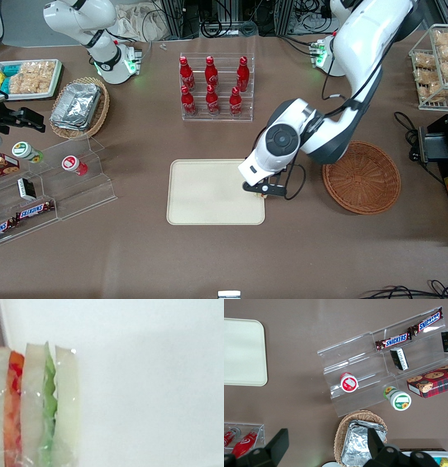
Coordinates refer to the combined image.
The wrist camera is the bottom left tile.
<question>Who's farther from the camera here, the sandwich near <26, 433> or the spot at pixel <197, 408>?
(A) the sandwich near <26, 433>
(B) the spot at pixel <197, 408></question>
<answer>(B)</answer>
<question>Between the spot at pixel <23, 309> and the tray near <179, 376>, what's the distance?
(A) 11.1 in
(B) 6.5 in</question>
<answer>(B)</answer>
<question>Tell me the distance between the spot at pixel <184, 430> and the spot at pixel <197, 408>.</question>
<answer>1.0 in</answer>
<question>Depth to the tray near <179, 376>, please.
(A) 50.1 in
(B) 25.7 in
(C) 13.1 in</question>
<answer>(C)</answer>
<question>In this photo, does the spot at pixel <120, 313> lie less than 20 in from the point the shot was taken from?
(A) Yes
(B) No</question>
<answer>(A)</answer>
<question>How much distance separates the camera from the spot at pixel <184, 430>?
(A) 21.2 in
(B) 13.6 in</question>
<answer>(B)</answer>
